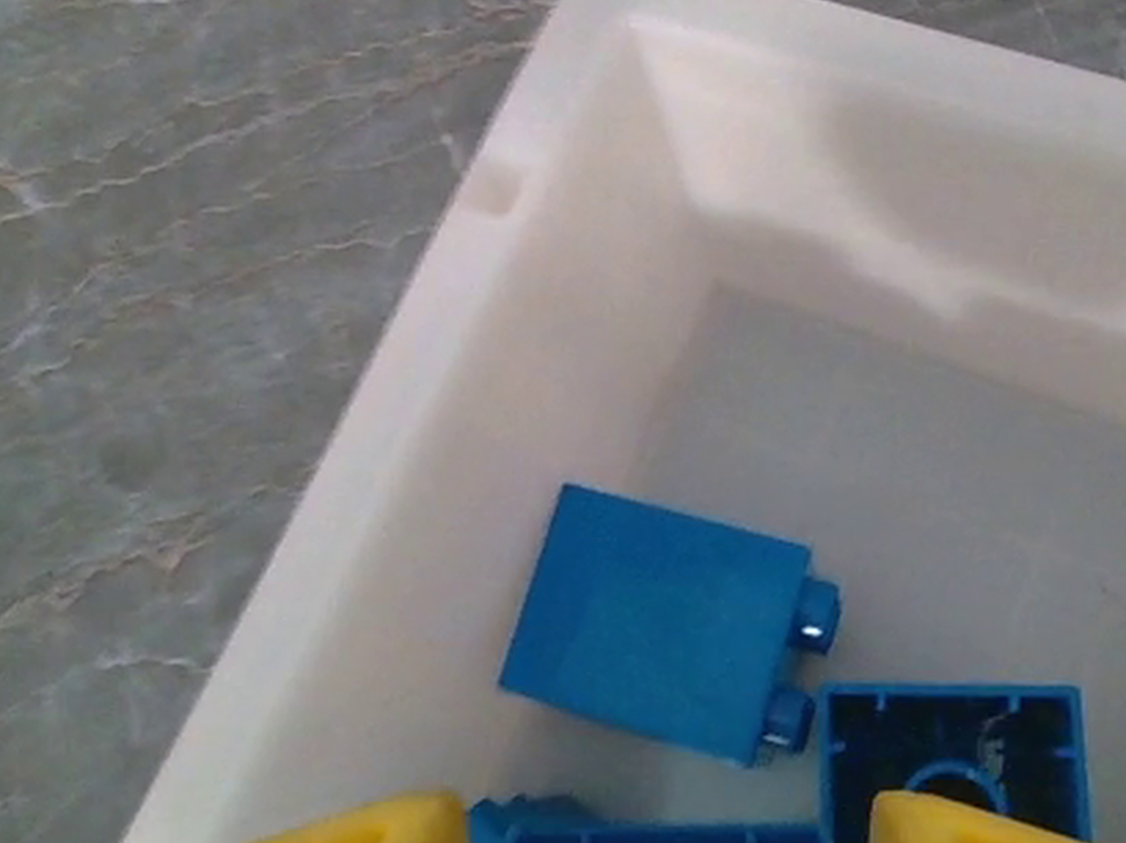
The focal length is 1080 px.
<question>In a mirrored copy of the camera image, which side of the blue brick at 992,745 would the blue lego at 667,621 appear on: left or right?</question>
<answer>right</answer>
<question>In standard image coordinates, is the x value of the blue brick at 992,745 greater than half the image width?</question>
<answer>yes</answer>
